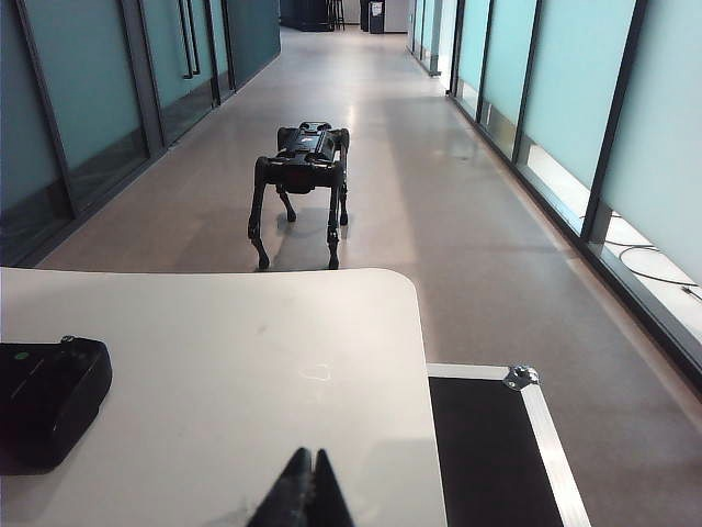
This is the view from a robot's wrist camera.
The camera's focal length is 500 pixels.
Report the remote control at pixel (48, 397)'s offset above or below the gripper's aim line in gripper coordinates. down by 0.194 m
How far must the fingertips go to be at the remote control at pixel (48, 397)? 0.351 m
